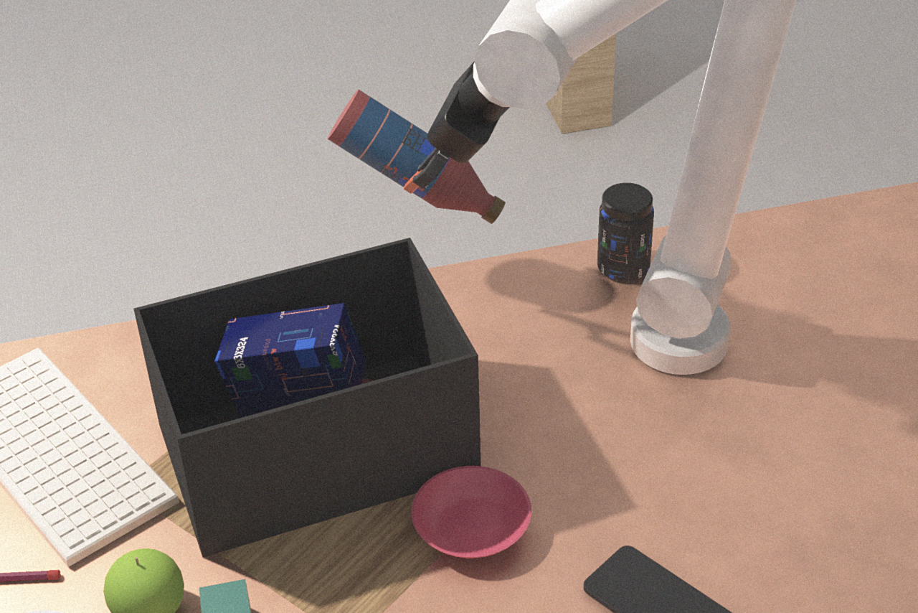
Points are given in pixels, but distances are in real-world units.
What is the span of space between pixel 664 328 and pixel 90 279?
194.5 centimetres

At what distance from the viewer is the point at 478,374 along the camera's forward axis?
4.960 ft

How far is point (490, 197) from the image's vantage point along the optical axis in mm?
1731

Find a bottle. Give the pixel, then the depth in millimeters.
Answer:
(405,155), 1686 millimeters

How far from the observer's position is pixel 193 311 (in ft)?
5.21

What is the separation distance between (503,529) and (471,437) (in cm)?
9.9

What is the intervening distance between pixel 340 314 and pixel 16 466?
38.5 centimetres

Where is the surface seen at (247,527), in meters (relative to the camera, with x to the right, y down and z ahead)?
(-0.211, 0.220, 1.528)

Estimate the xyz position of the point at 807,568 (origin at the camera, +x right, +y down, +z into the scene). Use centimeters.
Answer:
(34.3, 25.7, 150.2)

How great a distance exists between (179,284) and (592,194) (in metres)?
0.96

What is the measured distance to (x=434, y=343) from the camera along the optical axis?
5.358 ft

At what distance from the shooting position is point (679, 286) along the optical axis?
163.6cm

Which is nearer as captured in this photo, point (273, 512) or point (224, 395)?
point (273, 512)

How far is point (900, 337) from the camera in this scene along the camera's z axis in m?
1.75

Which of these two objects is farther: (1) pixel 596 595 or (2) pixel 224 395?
(2) pixel 224 395

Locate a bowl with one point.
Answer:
(471, 511)

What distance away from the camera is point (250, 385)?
1.56 metres

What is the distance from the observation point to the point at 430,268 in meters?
1.86
